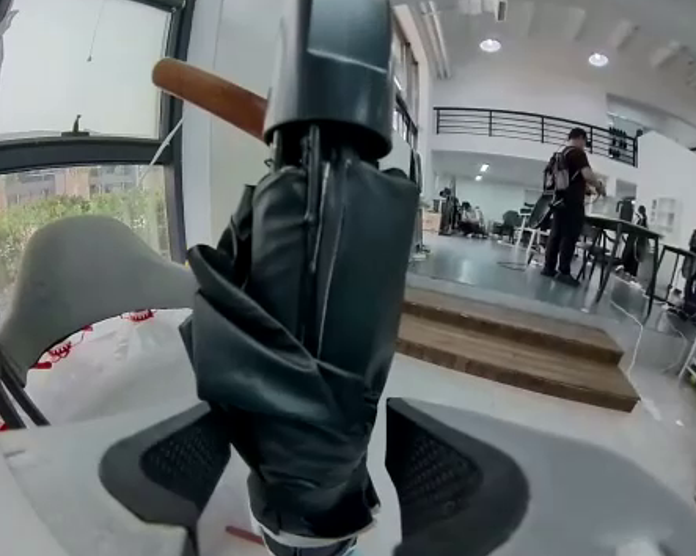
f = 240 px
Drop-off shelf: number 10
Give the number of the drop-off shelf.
The drop-off shelf is number 10.
Depth reading at the spot at (164, 104)?
Approx. 75.1 cm.
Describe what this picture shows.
A folded black umbrella stands upright between two dark gripper fingers in a bright indoor space, with a grey chair by a window on the left and a person wearing a backpack near tables in the background.
Next, the distance between the spot at (305, 211) and the folded black fabric umbrella at pixel (307, 310).
Approx. 2.7 cm.
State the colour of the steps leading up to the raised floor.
The steps are brown.
Looking at this photo, is the folded black fabric umbrella at pixel (307, 310) or the spot at (484, 299) farther from where the picture was taken?
The spot at (484, 299).
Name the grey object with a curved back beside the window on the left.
A chair.
the depth at the spot at (297, 288)?
Approx. 6.3 cm.
